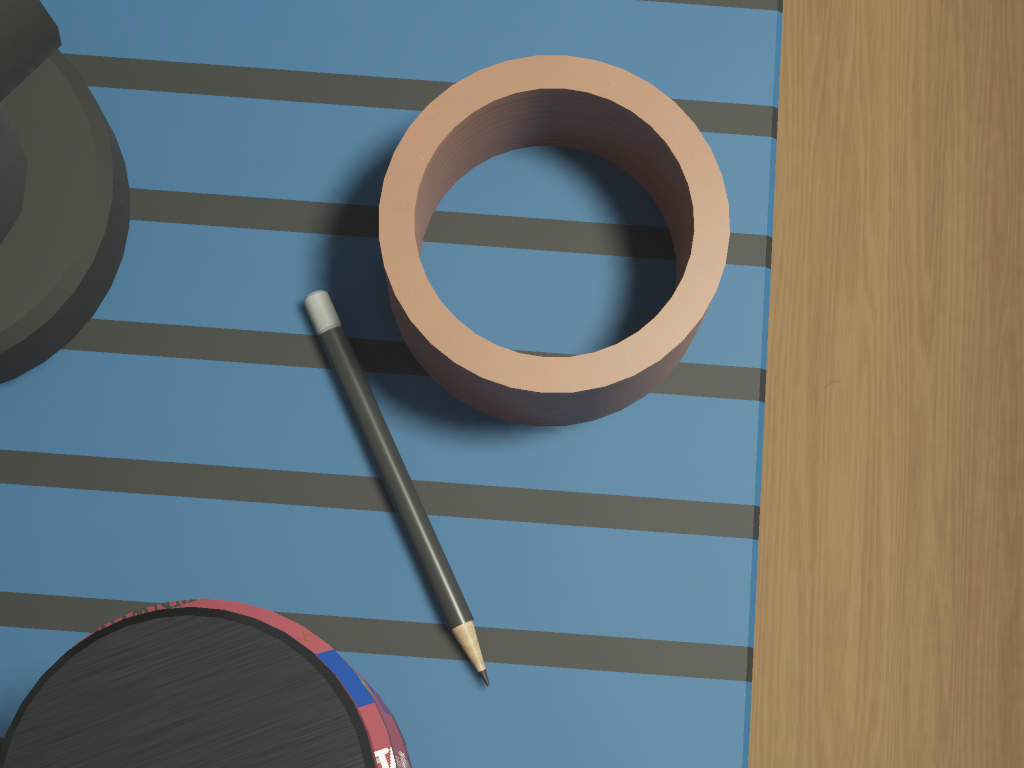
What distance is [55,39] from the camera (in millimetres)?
445

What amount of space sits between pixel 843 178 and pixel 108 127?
747 mm

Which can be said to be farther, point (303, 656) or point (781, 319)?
point (781, 319)

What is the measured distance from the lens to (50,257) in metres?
0.530

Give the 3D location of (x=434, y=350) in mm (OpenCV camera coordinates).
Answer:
(-21, -9, 518)

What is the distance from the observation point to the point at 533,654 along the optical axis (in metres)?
0.544

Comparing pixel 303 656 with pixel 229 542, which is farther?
pixel 229 542

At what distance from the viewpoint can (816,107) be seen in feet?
4.038

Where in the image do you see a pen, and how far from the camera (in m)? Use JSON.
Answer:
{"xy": [394, 476], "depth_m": 0.546}

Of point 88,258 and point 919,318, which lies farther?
point 919,318

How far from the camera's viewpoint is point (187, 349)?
561 millimetres

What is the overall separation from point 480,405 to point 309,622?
3.08 inches

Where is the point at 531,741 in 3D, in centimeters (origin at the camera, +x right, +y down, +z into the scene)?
(0.5, 10.0, 53.9)

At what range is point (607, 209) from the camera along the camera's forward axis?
1.876 feet

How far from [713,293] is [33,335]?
0.615 feet

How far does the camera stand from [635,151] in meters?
0.553

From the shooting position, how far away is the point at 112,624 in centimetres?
40.9

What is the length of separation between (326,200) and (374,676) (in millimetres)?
141
